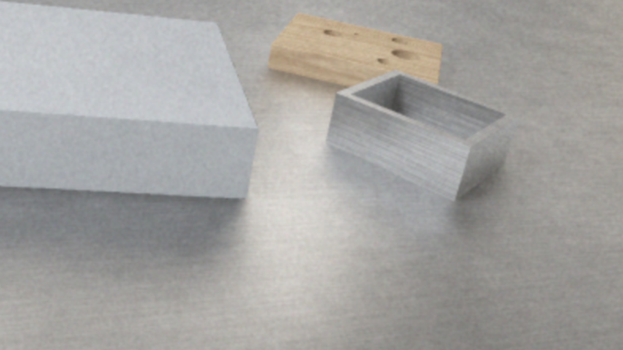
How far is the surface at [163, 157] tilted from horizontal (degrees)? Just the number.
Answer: 90
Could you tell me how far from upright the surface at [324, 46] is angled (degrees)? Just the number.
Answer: 89
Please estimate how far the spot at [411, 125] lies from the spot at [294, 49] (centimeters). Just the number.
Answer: 14.0
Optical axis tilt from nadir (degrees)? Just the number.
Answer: 64
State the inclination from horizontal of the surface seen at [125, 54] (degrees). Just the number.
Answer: 0
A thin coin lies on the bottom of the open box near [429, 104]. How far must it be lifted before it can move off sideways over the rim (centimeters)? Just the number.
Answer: 2.4
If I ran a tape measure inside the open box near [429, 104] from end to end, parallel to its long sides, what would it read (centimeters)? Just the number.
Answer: 6.5
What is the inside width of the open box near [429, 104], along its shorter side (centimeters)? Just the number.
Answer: 5.5
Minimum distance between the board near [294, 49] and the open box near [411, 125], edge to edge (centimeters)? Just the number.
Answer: 3.6
